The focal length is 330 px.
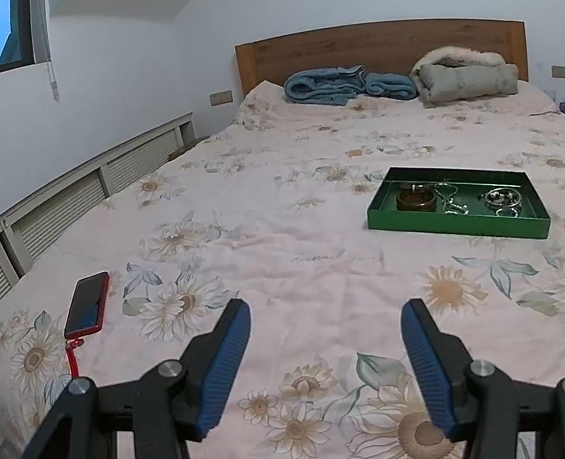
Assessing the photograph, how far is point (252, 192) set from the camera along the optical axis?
78.8 centimetres

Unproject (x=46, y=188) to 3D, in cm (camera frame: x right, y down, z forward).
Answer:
(-102.4, -15.9, 113.4)

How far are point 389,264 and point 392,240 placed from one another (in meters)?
0.06

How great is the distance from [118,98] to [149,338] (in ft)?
5.26

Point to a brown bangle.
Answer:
[415,198]

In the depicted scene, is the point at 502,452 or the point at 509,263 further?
the point at 509,263

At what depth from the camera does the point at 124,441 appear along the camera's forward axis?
0.27m

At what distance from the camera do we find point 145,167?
5.910 feet

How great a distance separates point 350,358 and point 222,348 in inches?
10.03

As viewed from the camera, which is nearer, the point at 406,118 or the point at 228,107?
the point at 406,118

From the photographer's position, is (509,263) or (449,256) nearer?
(509,263)

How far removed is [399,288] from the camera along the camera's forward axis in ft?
1.25

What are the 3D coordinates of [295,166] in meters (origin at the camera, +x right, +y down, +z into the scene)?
(0.035, -0.173, 0.896)

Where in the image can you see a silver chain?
[449,198]

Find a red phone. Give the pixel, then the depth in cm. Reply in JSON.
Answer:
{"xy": [88, 305], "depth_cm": 48.6}

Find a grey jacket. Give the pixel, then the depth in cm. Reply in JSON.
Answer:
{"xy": [467, 77], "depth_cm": 123.6}

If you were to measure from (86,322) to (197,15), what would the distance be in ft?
7.13

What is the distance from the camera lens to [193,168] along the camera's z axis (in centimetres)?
106.6

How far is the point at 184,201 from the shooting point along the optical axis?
822mm

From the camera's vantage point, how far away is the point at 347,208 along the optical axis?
60.5 cm

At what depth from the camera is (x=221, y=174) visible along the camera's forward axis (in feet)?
3.17
